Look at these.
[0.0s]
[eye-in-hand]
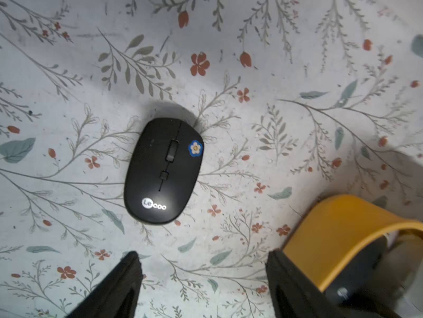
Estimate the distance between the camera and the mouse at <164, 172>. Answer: 14.0cm.
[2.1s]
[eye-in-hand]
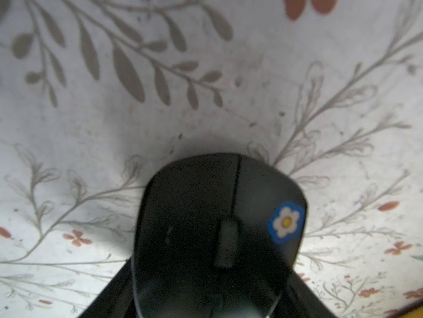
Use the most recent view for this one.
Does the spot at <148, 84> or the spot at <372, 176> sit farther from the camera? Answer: The spot at <372, 176>.
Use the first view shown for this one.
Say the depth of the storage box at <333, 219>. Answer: 17.9cm.
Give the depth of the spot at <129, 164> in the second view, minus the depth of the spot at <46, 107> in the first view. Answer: -7.2cm.
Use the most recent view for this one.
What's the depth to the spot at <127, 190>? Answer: 6.9cm.
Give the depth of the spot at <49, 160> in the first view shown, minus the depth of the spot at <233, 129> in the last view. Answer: 8.9cm.
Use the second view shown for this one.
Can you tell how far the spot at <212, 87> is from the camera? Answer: 5.1cm.
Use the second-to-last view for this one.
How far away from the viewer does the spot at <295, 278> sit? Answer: 7.3cm.
